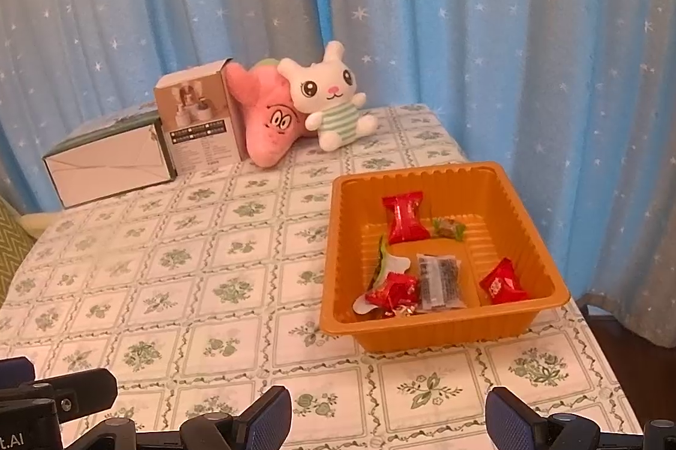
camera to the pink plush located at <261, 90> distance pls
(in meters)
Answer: 0.740 meters
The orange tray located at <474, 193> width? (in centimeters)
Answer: 21.6 centimeters
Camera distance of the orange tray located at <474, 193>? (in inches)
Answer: 22.6 inches
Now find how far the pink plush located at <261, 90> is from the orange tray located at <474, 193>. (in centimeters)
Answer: 44.5 centimeters
